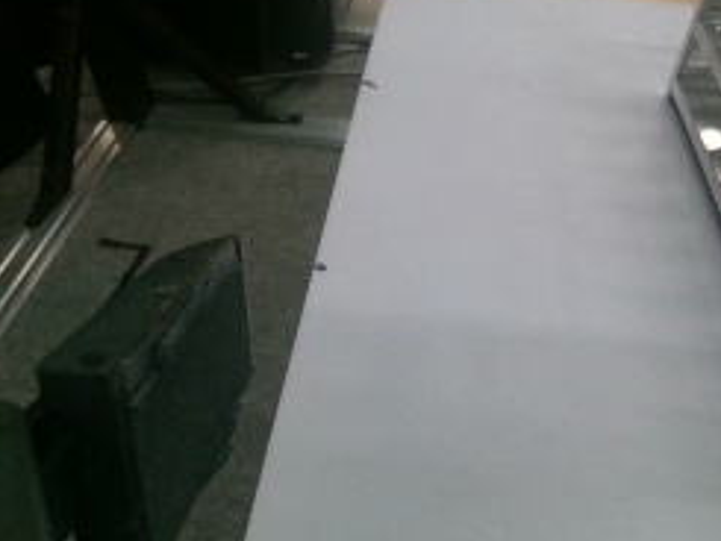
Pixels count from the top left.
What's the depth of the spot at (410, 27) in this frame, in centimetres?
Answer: around 35.6 centimetres
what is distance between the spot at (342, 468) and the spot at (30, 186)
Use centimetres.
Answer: around 132.9 centimetres
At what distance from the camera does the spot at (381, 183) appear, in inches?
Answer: around 10.3 inches
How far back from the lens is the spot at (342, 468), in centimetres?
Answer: around 17.8 centimetres
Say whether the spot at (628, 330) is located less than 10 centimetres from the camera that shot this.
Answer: no
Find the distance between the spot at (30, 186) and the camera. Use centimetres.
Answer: around 132.5 centimetres
